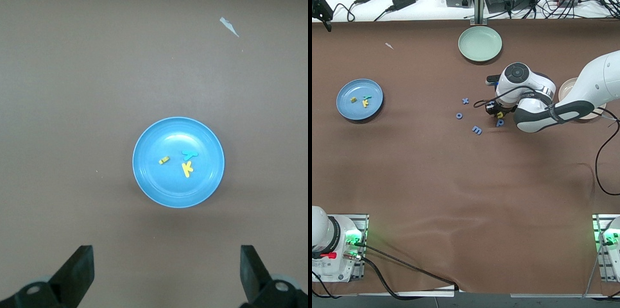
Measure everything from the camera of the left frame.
Not the length, the width: how wide is the blue plate at [168, 186]?
A. 20 cm
B. 40 cm
C. 5 cm
D. 10 cm
Answer:
A
